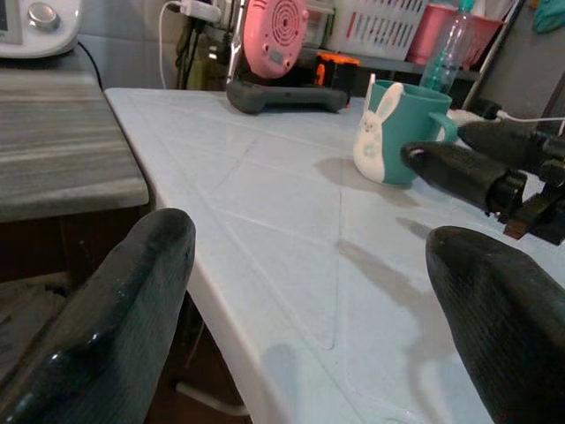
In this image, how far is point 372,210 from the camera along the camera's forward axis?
0.322 meters

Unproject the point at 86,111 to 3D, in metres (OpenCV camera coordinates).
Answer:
(-0.234, -0.117, 0.413)

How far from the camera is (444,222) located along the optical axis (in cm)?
32.6

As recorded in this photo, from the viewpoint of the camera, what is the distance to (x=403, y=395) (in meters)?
0.162

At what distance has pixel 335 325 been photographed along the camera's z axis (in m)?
0.193

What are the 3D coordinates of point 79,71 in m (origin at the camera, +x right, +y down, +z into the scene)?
(-0.331, -0.223, 0.561)

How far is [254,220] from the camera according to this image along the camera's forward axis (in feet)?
0.899

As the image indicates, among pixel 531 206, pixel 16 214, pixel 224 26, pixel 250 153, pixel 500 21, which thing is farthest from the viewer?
pixel 500 21

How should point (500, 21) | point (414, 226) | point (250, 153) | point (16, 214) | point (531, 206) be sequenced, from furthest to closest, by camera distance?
point (500, 21) > point (250, 153) > point (414, 226) > point (16, 214) > point (531, 206)

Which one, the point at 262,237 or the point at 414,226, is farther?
the point at 414,226

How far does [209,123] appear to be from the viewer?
0.464 metres

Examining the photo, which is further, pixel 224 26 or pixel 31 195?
pixel 224 26

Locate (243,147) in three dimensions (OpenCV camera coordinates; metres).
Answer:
(-0.050, -0.074, 0.408)

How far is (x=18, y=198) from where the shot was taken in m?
0.249

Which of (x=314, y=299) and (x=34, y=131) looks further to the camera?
(x=34, y=131)

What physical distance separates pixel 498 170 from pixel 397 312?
0.334 ft

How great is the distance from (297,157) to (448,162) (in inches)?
7.99

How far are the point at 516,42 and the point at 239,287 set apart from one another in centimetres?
100.8

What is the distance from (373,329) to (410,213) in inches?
6.49

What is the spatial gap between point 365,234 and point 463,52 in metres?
0.727

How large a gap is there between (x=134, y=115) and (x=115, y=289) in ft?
1.432

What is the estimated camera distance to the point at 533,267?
0.072m

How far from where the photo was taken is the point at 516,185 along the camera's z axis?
20.1 centimetres
